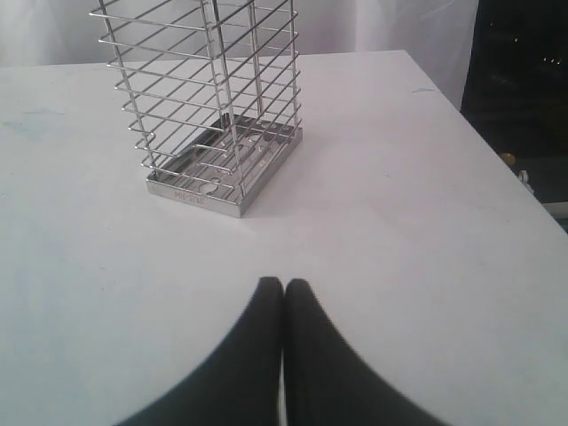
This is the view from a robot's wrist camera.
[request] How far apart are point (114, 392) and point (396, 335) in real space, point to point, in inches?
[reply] about 7.1 inches
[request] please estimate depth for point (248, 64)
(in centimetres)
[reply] about 69.9 centimetres
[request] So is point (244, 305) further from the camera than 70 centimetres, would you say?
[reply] nope
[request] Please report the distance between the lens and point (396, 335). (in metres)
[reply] about 0.288 metres
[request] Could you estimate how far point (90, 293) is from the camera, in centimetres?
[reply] about 33.0 centimetres
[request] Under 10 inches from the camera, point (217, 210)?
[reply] nope
